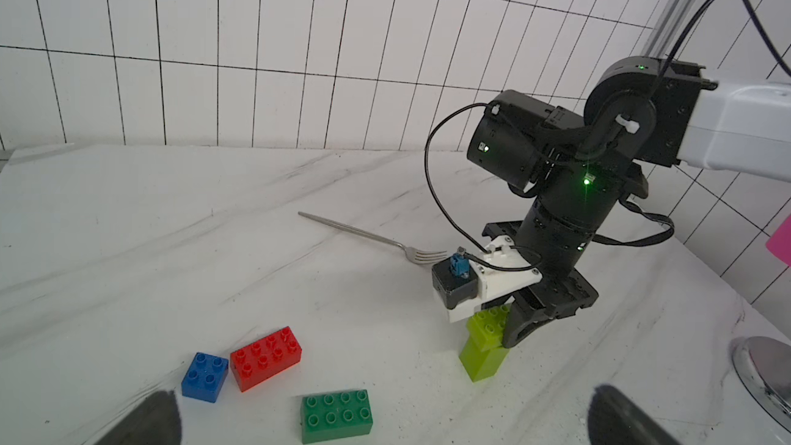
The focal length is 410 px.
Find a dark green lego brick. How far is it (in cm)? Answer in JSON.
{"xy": [335, 415], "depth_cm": 36.6}
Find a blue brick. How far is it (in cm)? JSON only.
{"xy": [204, 376], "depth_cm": 36.6}
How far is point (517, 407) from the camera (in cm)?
43.7
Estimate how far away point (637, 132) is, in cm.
28.9
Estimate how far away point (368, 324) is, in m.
0.470
